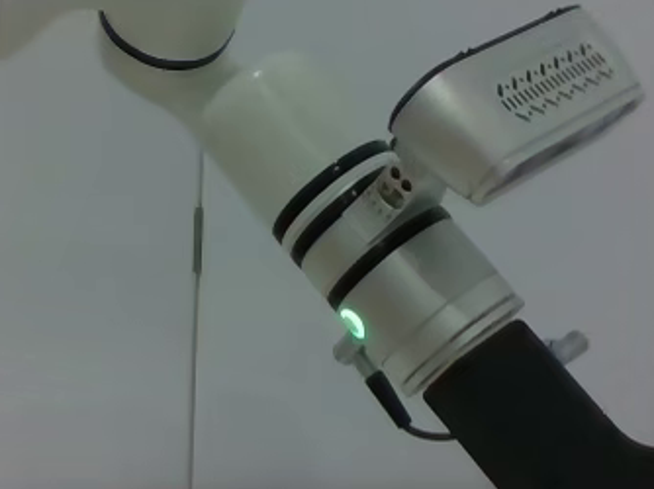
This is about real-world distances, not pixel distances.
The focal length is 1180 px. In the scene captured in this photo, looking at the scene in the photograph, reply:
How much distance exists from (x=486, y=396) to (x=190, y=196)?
0.363m

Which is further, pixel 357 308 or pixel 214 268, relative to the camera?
pixel 214 268

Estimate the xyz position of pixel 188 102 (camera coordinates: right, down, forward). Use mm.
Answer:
(-56, -58, 479)

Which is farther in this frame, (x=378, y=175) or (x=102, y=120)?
(x=102, y=120)

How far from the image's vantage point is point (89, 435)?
0.756m

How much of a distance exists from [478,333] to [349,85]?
0.365 meters

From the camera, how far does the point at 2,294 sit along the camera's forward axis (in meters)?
0.725

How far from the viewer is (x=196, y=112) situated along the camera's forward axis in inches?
18.92

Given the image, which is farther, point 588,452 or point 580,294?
point 580,294

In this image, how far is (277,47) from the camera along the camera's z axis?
74.9cm

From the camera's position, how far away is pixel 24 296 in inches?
28.73

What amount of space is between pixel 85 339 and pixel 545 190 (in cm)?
32.3

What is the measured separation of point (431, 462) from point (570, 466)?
0.415 meters

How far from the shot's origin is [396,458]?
0.819 metres

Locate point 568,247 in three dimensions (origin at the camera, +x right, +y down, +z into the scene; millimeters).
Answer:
(164, 2, 826)

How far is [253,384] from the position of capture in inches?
30.78

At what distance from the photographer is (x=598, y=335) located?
0.843 metres

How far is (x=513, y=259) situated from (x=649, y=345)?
0.399 ft

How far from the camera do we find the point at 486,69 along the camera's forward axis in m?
0.413

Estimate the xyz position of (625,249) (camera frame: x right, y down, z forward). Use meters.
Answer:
(0.205, 0.004, 0.838)
